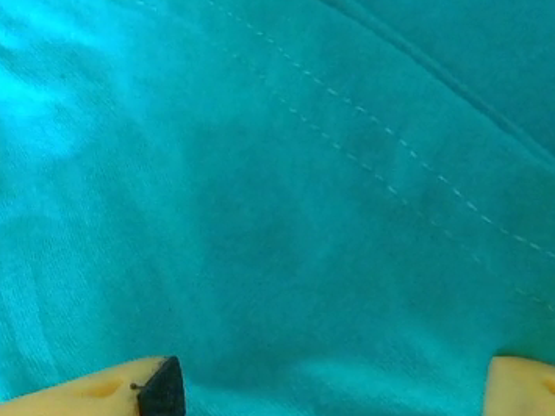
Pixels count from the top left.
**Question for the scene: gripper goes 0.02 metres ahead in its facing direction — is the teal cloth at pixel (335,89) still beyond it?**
Yes

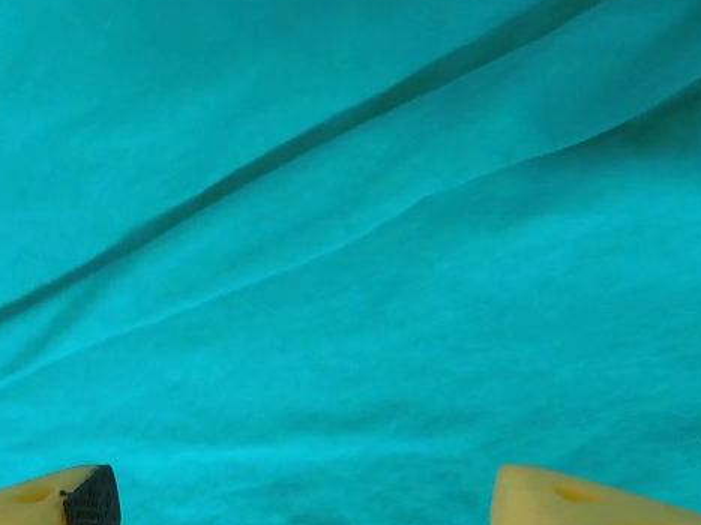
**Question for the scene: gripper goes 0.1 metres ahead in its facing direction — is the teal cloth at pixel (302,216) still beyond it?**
No

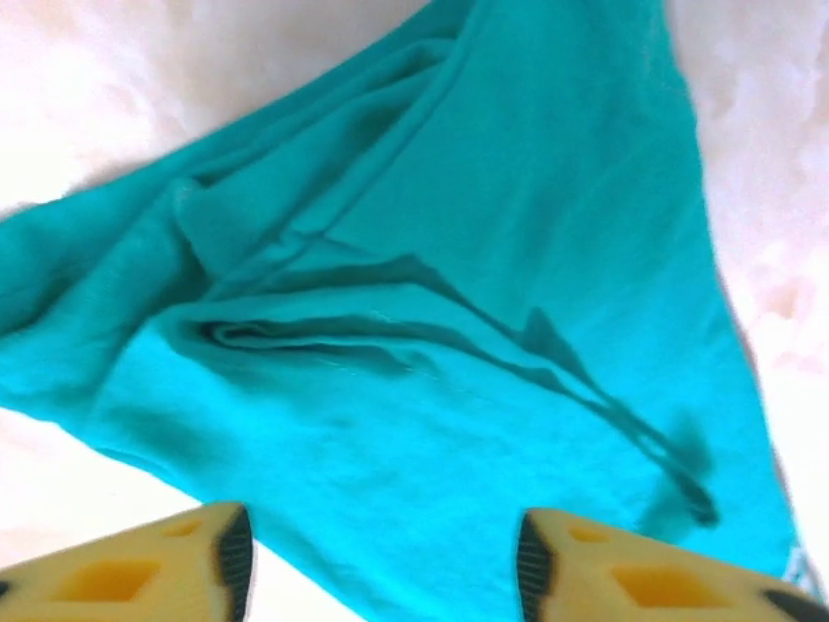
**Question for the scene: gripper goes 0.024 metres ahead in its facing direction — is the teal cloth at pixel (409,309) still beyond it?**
Yes

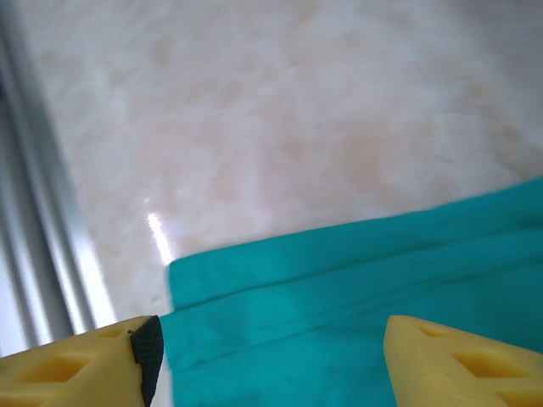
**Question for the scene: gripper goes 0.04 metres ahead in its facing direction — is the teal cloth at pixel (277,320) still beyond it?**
Yes

